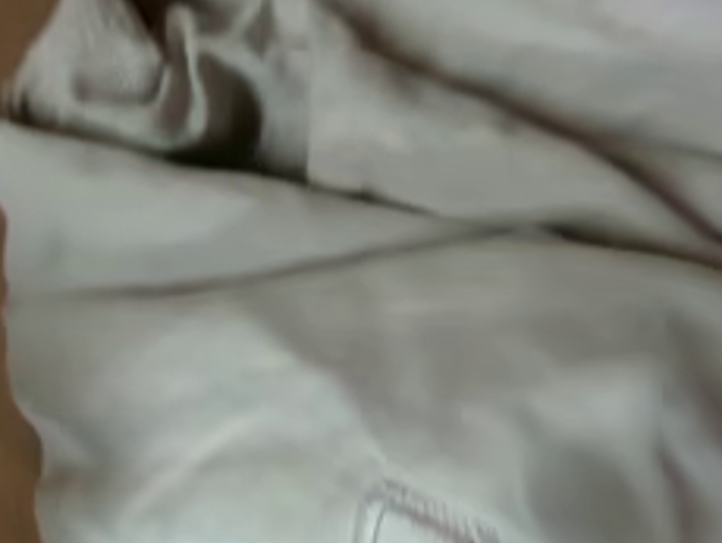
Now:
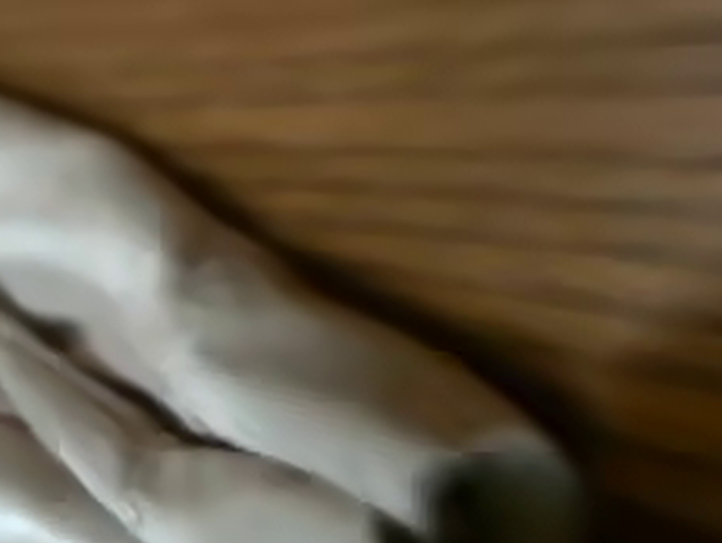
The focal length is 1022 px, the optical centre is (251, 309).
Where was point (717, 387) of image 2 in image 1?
out of view
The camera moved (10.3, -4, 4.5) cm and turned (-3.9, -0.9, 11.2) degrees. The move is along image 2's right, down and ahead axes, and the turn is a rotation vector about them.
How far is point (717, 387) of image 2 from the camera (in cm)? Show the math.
Same point in image 1: out of view, so can't triangulate
Estimated depth ≈ 6.4 cm
